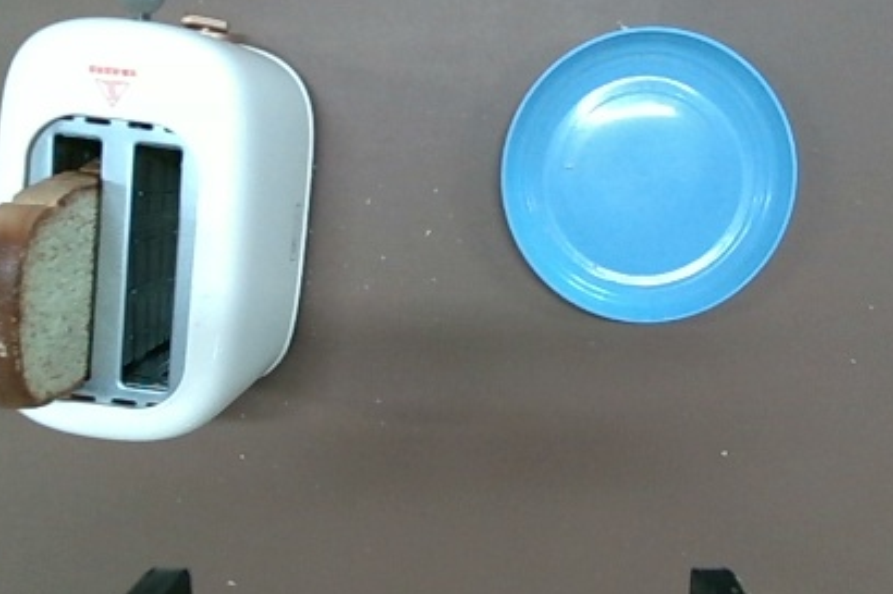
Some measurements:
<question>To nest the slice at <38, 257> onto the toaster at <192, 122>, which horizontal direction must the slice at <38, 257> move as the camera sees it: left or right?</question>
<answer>Right.</answer>
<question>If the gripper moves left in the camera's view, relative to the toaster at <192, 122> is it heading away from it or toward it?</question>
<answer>Toward it.</answer>
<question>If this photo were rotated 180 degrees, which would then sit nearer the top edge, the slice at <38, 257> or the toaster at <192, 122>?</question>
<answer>The slice.</answer>
